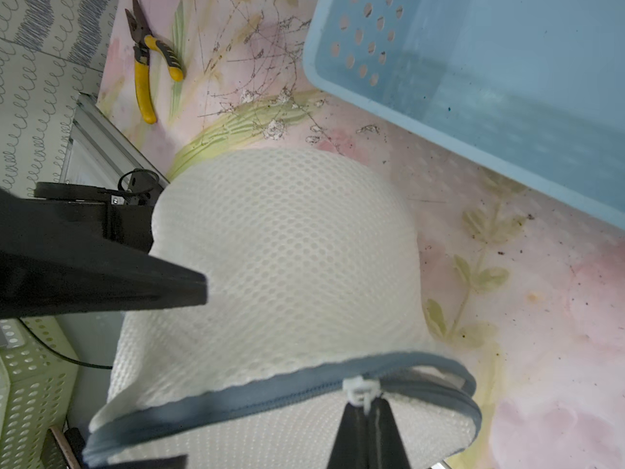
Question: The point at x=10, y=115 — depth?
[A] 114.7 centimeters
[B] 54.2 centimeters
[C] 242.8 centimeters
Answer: [B] 54.2 centimeters

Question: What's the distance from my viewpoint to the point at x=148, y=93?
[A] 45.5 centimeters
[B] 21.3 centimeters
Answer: [A] 45.5 centimeters

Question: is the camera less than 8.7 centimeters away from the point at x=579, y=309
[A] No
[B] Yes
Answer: [A] No

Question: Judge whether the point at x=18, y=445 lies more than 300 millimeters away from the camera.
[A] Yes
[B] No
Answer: [A] Yes

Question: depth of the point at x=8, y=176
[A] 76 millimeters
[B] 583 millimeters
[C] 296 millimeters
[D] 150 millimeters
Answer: [B] 583 millimeters

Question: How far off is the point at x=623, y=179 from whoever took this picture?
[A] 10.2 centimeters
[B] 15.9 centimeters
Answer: [B] 15.9 centimeters

